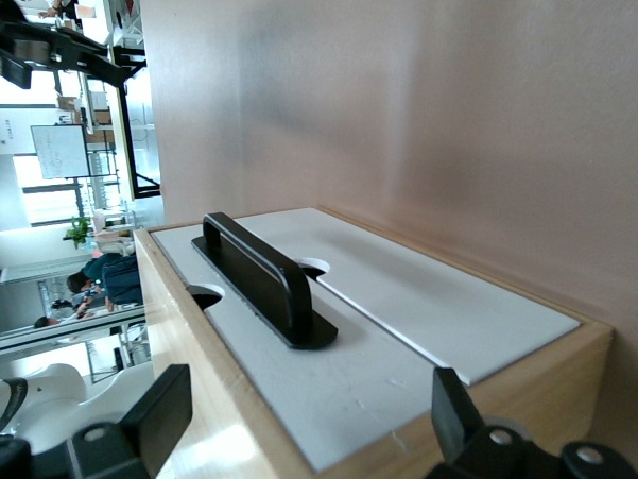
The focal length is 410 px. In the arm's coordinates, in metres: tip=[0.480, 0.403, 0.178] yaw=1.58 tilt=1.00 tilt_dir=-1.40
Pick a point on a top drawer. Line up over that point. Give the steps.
Top drawer: pixel (320, 378)
Where the gripper would land: (552, 280)
Offset right in the image ≈ -0.016 m
Offset up in the image ≈ -0.015 m
Image right, in the arm's axes = (cos(yaw), sin(yaw)) = (cos(1.58), sin(1.58)) = (-0.009, 1.000)
Image up, in the arm's axes = (-sin(yaw), cos(yaw)) = (-1.000, -0.009)
Move = offset right × image right + offset up × image up = -0.016 × (-0.009, 1.000) + (-0.015) × (-1.000, -0.009) = (0.015, -0.016) m
Target = tip + move = (0.480, 0.403) + (0.015, -0.016) = (0.495, 0.387) m
Distance to move = √(0.015² + (-0.016)²) = 0.022 m
Lined up to begin with (within 0.02 m)? 0.022 ≥ 0.02, so no
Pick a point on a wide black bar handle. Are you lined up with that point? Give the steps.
Wide black bar handle: pixel (259, 278)
Where the gripper would land: (552, 280)
Offset right in the image ≈ -0.126 m
Offset up in the image ≈ -0.006 m
Image right, in the arm's axes = (cos(yaw), sin(yaw)) = (cos(1.58), sin(1.58)) = (-0.009, 1.000)
Image up, in the arm's axes = (-sin(yaw), cos(yaw)) = (-1.000, -0.009)
Move = offset right × image right + offset up × image up = -0.126 × (-0.009, 1.000) + (-0.006) × (-1.000, -0.009) = (0.007, -0.126) m
Target = tip + move = (0.480, 0.403) + (0.007, -0.126) = (0.487, 0.277) m
Distance to move = √(0.007² + (-0.126)²) = 0.126 m
Lined up (within 0.02 m)? 0.126 ≥ 0.02, so no
